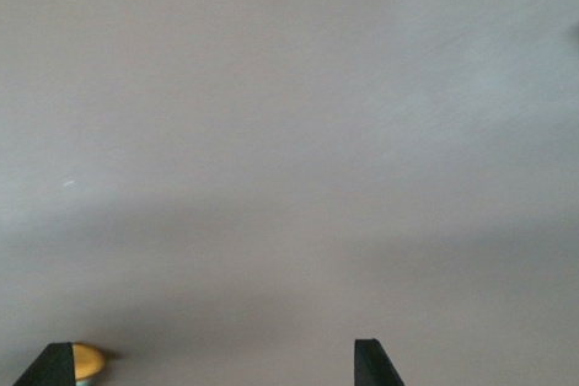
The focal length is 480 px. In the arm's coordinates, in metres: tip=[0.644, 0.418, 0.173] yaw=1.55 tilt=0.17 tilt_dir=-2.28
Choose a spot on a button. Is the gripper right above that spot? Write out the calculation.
Button: at (89, 363)
Going straight down, the gripper lands at: (260, 256)
Offset right in the image ≈ -0.120 m
Offset up in the image ≈ -0.075 m
Image right, in the arm's axes = (cos(yaw), sin(yaw)) = (cos(1.55), sin(1.55)) = (0.021, 1.000)
Image up, in the arm's axes = (-sin(yaw), cos(yaw)) = (-1.000, 0.021)
Move = offset right · image right + offset up · image up = -0.120 · (0.021, 1.000) + (-0.075) · (-1.000, 0.021) = (0.072, -0.122) m
Goal = tip + move = (0.644, 0.418) + (0.072, -0.122) = (0.716, 0.296) m
Distance to move = √(0.072² + (-0.122)²) = 0.142 m
Lined up (within 0.02 m)? 0.142 ≥ 0.02, so no
